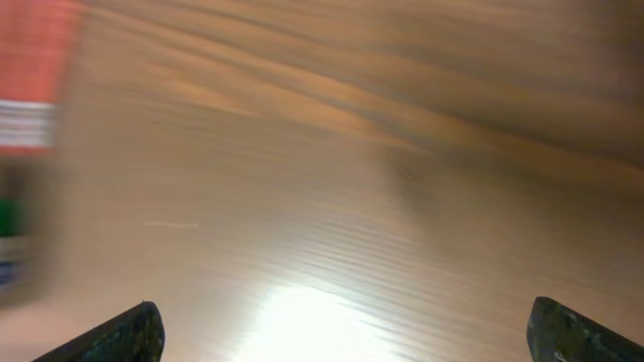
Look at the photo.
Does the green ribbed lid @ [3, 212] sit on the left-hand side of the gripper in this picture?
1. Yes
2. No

1.

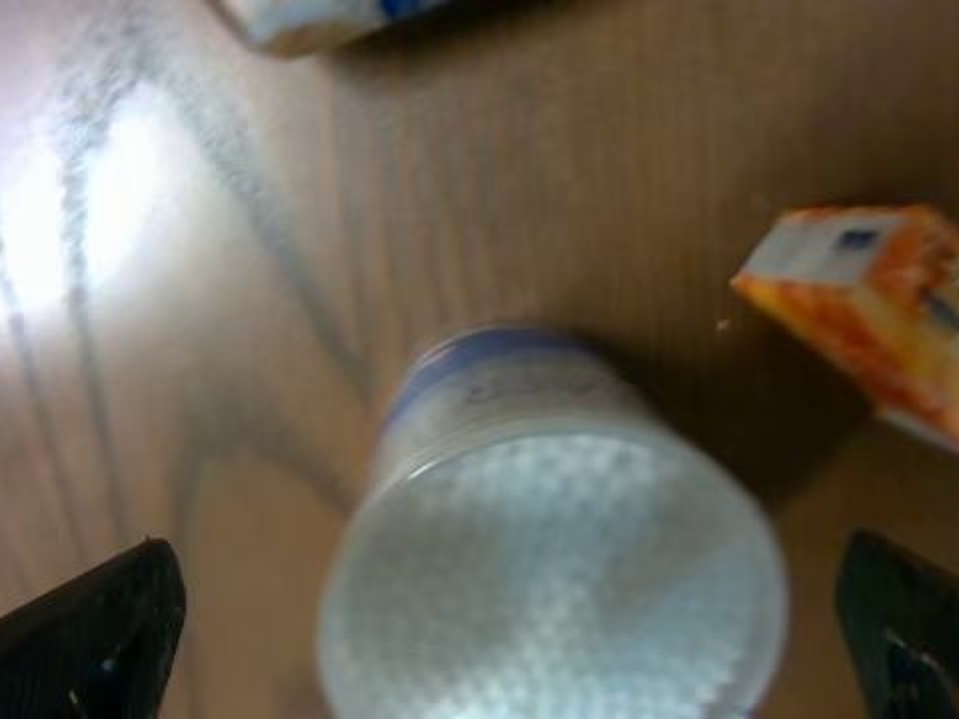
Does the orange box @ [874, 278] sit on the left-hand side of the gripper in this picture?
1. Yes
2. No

2.

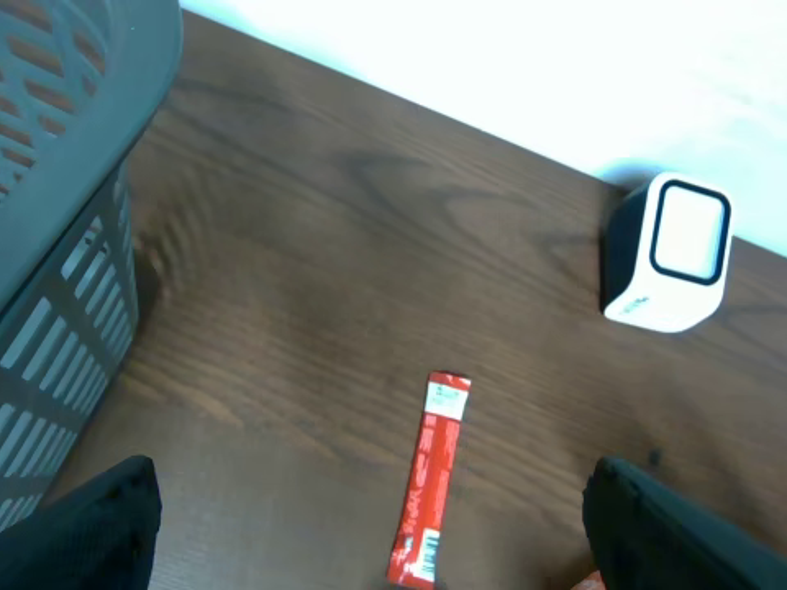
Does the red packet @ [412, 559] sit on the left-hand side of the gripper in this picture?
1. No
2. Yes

1.

